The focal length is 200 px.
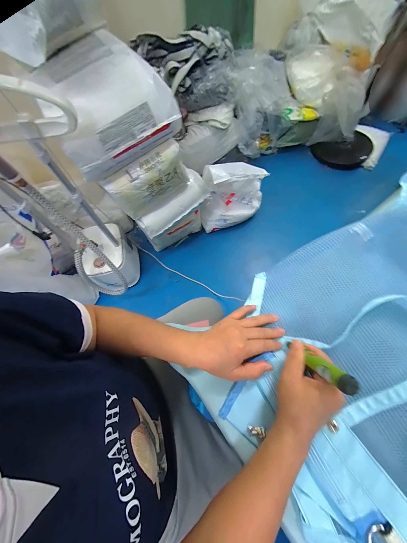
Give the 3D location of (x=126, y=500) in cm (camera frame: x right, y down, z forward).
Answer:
(-7.4, 22.1, 19.3)

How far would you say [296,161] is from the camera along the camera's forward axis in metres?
1.501

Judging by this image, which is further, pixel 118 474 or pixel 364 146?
pixel 364 146

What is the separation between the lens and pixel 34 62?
0.451 metres

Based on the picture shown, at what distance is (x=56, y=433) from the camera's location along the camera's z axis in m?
0.183

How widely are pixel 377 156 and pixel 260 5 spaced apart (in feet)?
3.675

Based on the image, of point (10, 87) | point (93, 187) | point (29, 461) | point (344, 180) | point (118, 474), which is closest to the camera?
point (29, 461)

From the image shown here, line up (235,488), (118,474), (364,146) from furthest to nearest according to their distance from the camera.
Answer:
(364,146) > (235,488) > (118,474)

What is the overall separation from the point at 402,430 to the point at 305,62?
1674 mm

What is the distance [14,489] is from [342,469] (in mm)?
321

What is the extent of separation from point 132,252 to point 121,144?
0.560 meters

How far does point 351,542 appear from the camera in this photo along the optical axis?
0.226 metres

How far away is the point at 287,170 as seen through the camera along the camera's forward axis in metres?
1.553

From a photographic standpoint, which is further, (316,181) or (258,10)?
(316,181)

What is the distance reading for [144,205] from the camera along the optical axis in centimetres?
82.1

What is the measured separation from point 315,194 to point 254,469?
5.981 feet

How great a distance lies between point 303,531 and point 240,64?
1.663 metres

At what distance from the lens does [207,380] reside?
0.998 ft

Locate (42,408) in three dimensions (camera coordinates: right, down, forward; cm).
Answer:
(-14.3, 12.2, 17.8)

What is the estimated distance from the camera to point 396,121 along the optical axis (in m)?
1.399

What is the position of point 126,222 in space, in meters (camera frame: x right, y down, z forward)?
(-0.433, -0.277, 1.123)

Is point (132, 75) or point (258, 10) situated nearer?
point (132, 75)

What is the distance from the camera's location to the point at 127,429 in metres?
0.240
